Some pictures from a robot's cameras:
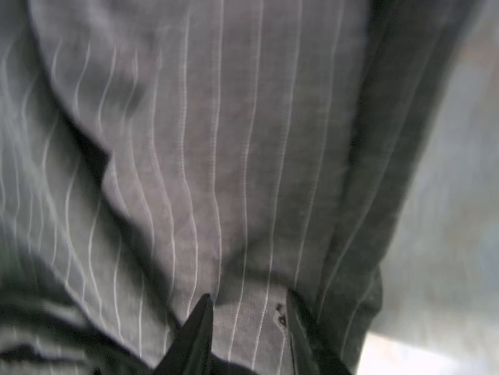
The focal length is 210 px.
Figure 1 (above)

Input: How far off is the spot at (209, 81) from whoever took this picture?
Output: approx. 7.3 centimeters
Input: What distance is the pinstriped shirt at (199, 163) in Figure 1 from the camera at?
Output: approx. 8.3 centimeters
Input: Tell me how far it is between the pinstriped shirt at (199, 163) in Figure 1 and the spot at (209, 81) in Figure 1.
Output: approx. 2.8 centimeters
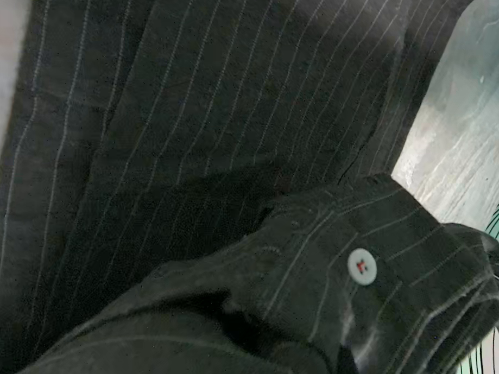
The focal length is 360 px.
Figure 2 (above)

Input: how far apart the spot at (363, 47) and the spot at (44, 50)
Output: approx. 15.0 centimeters
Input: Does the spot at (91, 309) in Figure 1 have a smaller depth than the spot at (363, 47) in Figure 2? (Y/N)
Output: Y
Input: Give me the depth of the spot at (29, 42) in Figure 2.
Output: approx. 13.4 centimeters
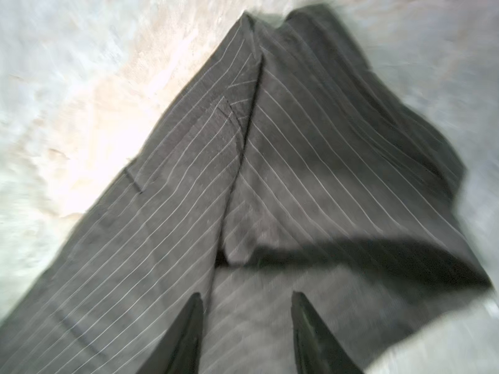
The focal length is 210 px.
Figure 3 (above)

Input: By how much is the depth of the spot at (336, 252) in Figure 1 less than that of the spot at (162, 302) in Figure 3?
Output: 12.9 centimeters
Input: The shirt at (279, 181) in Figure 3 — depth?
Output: approx. 17.5 centimeters
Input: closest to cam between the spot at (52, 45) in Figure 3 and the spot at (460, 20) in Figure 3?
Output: the spot at (460, 20) in Figure 3
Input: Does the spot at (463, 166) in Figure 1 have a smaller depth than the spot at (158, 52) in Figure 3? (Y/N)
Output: Y
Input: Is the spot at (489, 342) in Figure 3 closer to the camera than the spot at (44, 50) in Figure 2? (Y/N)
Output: N
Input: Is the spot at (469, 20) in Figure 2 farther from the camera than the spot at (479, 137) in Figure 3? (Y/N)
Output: Y
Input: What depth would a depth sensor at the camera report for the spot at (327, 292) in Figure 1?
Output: approx. 8.2 centimeters
